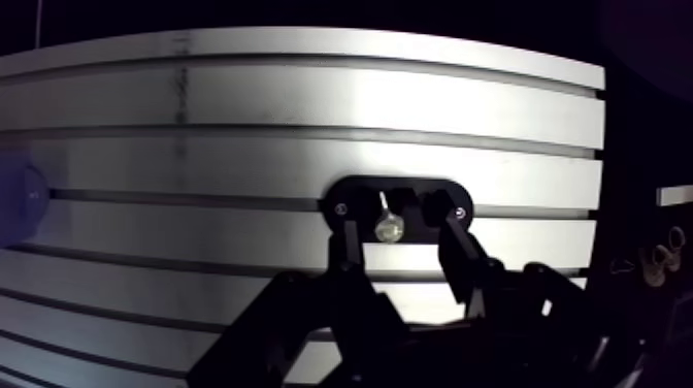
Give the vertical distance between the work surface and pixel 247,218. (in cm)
about 0.0 cm
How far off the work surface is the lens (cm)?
about 26.9 cm
